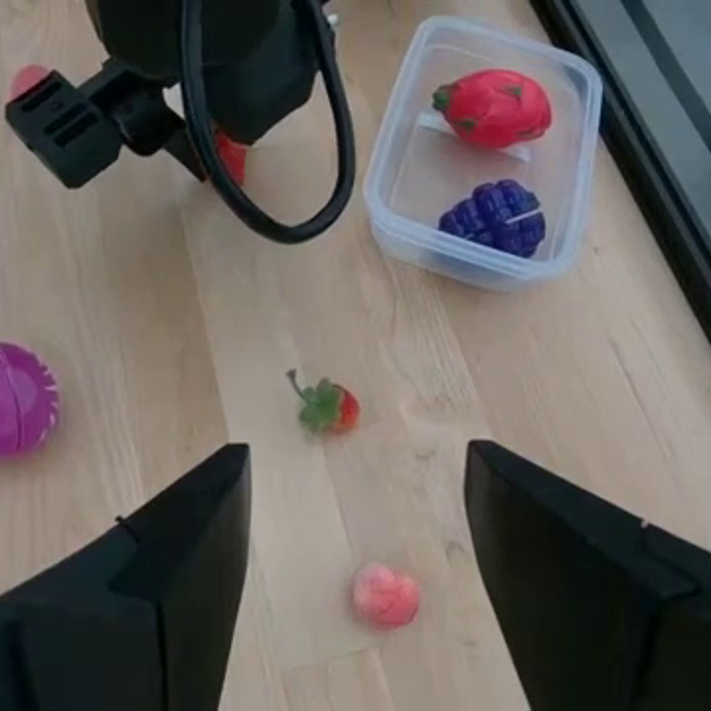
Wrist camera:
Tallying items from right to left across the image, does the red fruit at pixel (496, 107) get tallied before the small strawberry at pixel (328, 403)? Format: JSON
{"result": "yes"}
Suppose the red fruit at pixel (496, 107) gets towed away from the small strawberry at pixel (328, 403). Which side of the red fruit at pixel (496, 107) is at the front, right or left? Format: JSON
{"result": "right"}
